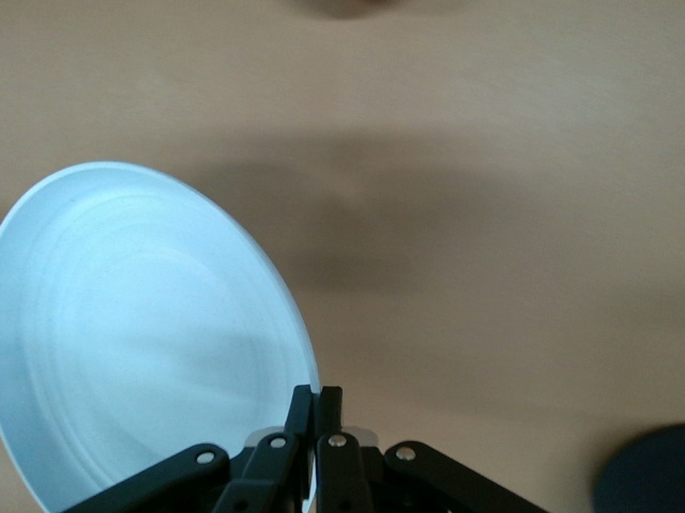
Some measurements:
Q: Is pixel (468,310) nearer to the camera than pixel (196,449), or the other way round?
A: Pixel (196,449).
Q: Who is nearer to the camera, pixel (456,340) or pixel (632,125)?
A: Pixel (632,125).
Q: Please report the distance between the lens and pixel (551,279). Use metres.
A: About 0.31 metres.
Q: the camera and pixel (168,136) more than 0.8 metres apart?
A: Nope.
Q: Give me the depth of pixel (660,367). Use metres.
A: About 0.31 metres.
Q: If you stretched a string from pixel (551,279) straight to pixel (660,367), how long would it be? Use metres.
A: About 0.11 metres.
